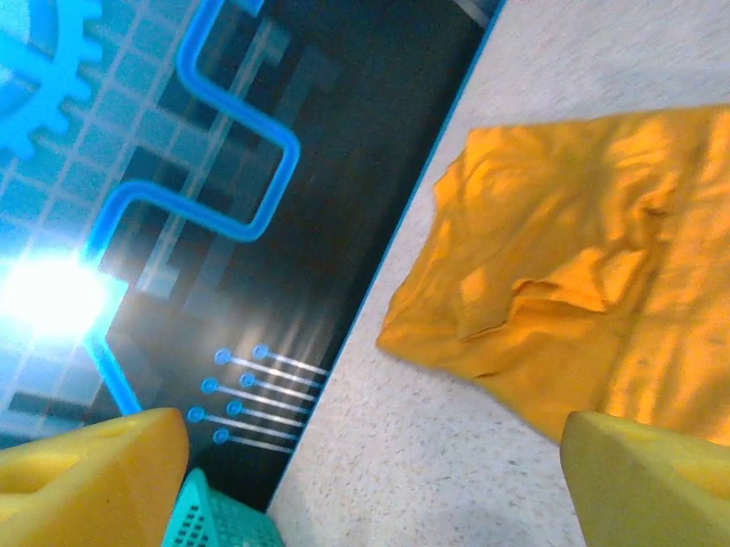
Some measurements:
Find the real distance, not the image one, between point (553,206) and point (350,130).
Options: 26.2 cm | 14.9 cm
26.2 cm
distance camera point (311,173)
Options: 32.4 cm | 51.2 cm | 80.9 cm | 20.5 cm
51.2 cm
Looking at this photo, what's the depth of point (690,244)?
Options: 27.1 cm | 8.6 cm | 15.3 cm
27.1 cm
